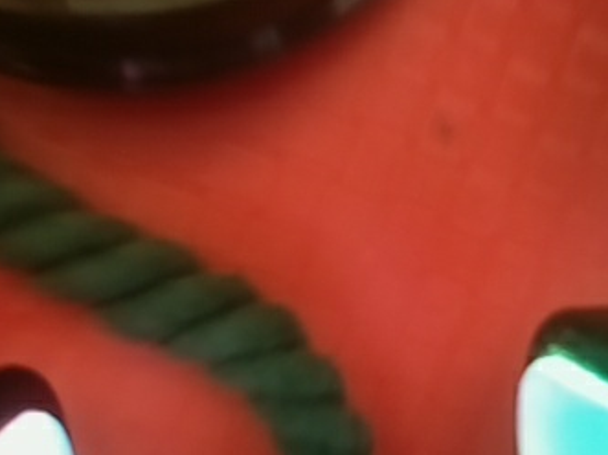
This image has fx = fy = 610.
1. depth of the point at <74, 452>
Roughly 8.3 cm
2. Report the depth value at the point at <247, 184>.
Roughly 8.1 cm
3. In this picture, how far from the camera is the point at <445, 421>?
Roughly 8.8 cm
